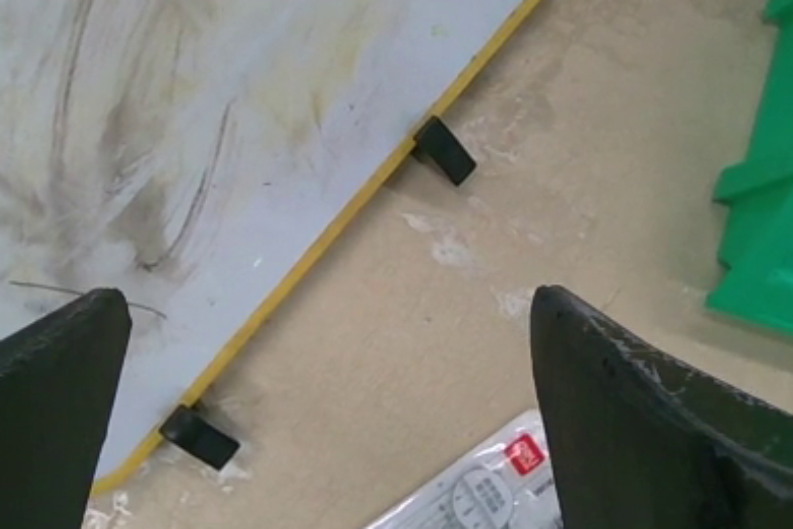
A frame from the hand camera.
Query: To move the yellow-rimmed whiteboard at (112, 7) off the picture by the shortest route, should it be slid left or right?
(1) right
(2) left
Result: (2)
Query: Which side should I shove the yellow-rimmed whiteboard at (112, 7) from, left or right, so it slides out of the frame across the closer side edge?
(1) right
(2) left
Result: (1)
